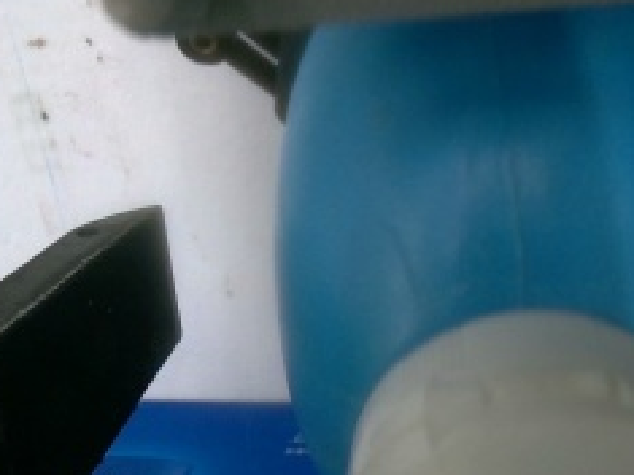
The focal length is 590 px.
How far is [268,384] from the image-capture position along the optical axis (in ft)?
1.02

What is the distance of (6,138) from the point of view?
0.29 m

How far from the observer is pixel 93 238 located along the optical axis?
0.11 m

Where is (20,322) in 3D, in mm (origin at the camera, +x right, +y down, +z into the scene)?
(-39, 11, 85)

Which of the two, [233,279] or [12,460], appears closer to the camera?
[12,460]

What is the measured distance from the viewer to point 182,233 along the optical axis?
0.29 metres

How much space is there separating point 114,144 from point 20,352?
20.9cm

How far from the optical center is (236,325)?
0.30m

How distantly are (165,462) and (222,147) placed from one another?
0.15 metres

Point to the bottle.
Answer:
(505, 222)

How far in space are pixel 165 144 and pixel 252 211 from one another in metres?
0.05

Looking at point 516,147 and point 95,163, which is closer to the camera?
point 516,147

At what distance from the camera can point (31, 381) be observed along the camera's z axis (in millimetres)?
88

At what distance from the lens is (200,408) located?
0.32 metres

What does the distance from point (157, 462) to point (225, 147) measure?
0.15 m

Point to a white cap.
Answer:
(543,438)

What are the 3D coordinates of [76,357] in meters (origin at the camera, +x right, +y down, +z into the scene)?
(-0.036, 0.018, 0.097)

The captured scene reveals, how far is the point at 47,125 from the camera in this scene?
0.928 ft

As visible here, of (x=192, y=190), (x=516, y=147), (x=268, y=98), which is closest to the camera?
(x=516, y=147)
